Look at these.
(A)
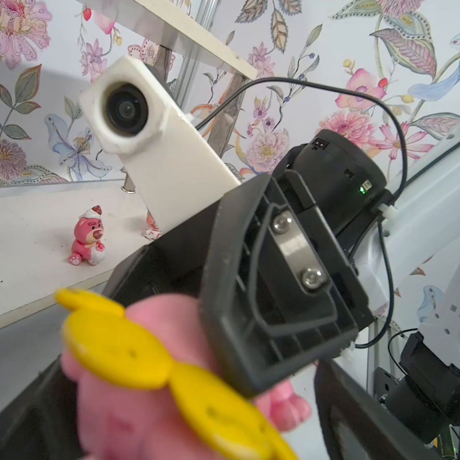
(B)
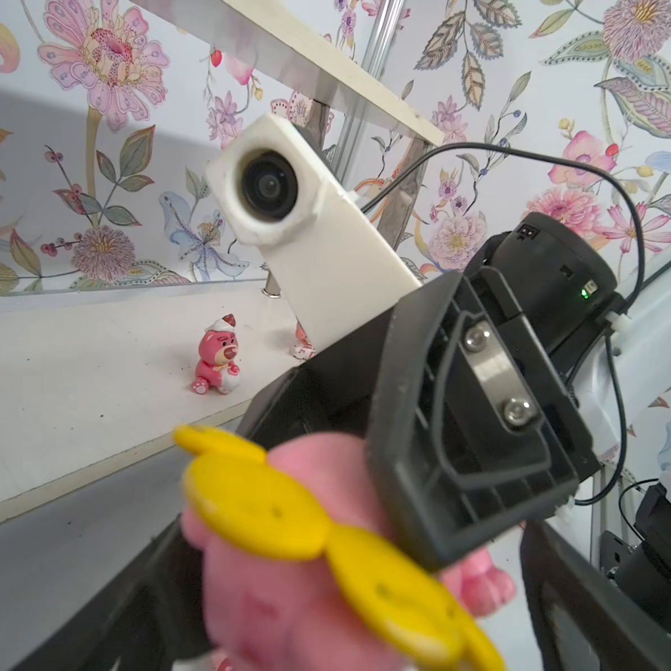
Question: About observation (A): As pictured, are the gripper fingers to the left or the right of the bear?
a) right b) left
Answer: a

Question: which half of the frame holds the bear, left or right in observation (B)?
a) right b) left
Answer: b

